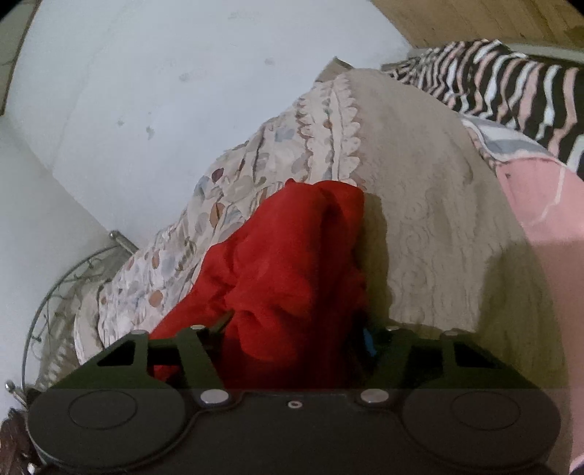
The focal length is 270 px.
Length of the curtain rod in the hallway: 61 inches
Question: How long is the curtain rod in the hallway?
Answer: The curtain rod in the hallway is 61 inches long.

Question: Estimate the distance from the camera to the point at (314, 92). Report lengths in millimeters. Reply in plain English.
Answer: Maybe 586 millimetres.

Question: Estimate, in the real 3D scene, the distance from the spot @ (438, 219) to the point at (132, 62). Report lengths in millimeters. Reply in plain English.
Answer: It comes to 1808 millimetres.

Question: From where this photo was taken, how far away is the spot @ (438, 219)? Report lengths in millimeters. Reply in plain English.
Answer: Its depth is about 156 millimetres.

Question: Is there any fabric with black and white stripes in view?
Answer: Yes, there is.

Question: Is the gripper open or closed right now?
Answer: The gripper looks partly open, with a gap between its two dark fingers.

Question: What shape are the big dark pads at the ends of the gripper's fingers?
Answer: Rounded, roughly circular.

